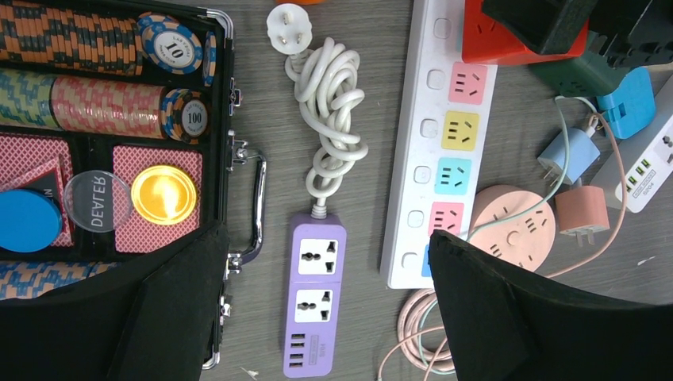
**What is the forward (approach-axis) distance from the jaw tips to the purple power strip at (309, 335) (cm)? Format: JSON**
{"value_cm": 2.3}

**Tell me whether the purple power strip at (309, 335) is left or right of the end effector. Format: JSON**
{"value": "left"}

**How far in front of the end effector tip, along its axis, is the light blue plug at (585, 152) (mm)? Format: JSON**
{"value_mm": 171}

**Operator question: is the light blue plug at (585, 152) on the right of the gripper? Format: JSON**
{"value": true}

